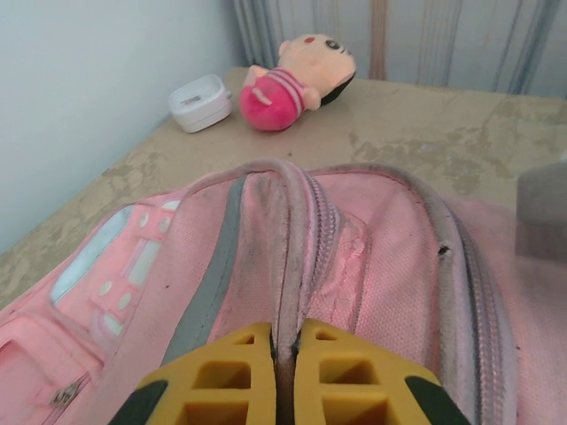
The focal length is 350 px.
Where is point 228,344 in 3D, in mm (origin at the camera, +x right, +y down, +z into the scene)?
(-12, 29, 77)

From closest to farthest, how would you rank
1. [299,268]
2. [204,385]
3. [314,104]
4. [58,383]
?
[204,385]
[299,268]
[58,383]
[314,104]

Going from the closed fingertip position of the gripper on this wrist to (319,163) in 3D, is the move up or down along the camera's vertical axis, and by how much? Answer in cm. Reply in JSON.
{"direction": "up", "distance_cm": 9.7}

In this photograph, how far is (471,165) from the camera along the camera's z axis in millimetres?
397

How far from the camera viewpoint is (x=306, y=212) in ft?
0.321

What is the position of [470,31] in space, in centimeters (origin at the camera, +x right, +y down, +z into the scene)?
(28.8, -27.3, 51.9)

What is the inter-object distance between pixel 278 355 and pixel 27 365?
0.266 meters

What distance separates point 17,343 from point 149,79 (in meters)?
0.459

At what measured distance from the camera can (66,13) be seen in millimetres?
448

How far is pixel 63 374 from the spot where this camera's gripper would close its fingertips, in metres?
0.226

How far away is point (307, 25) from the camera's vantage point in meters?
0.650

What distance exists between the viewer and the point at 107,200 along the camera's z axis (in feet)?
1.514

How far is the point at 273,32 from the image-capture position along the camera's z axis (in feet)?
2.282

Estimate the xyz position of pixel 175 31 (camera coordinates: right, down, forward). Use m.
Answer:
(-0.182, -0.316, 0.602)

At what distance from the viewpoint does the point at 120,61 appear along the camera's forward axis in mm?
527

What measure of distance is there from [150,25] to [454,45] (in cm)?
48.6

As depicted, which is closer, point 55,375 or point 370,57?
point 55,375

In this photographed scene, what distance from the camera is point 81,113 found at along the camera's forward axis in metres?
0.499

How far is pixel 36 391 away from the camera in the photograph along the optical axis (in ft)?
0.785

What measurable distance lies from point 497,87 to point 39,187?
70.6 cm

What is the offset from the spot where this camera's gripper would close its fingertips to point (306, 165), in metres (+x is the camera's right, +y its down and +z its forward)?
(0.031, -0.095, 0.353)

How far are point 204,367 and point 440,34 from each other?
2.064ft

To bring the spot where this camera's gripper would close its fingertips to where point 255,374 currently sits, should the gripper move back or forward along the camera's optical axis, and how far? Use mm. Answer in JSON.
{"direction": "back", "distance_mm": 28}

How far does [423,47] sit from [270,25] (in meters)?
0.300

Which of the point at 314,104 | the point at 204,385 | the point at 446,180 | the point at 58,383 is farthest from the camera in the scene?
the point at 314,104

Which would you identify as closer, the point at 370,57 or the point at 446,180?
the point at 446,180

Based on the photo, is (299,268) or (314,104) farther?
(314,104)
